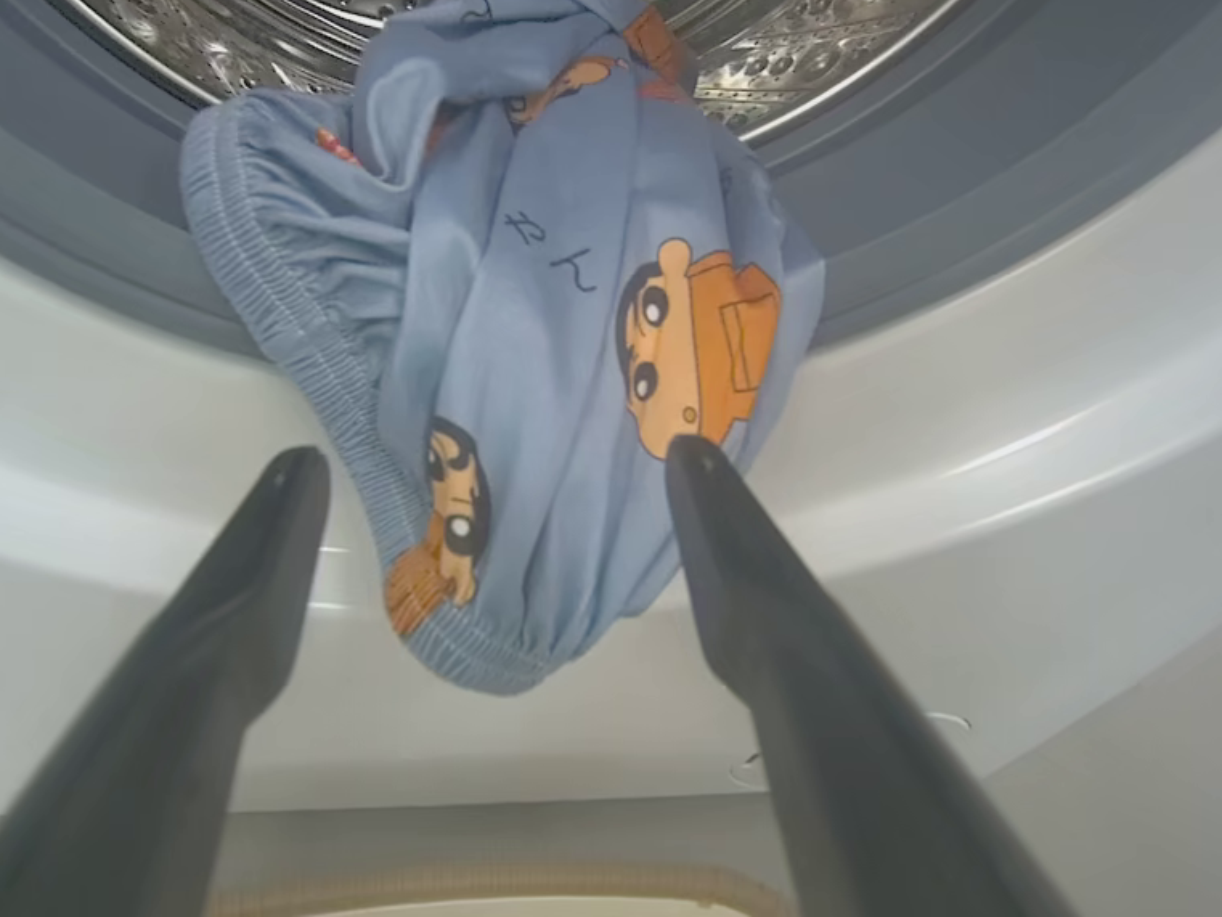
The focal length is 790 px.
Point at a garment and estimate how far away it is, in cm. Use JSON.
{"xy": [516, 264], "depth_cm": 15.5}
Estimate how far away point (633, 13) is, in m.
0.229
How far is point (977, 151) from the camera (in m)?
0.170
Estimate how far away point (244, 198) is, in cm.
15.3
